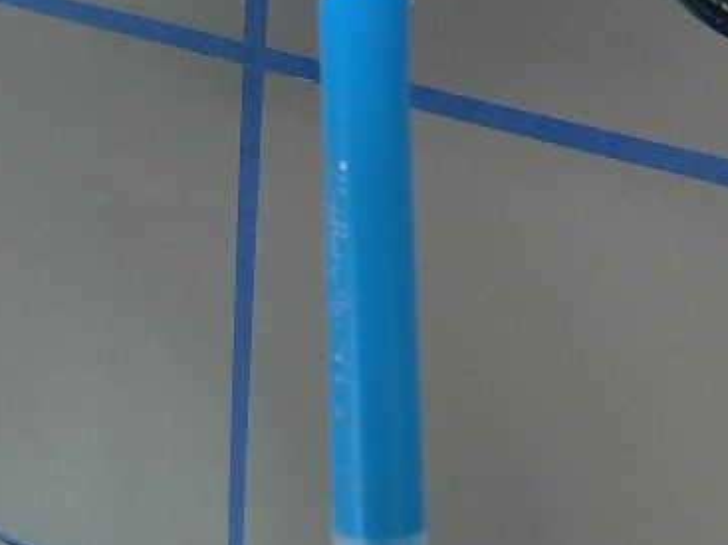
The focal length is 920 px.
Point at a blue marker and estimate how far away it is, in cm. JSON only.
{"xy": [375, 431], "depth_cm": 14.3}
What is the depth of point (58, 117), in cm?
45.0
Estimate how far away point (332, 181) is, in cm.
14.8
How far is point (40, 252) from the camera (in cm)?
50.0
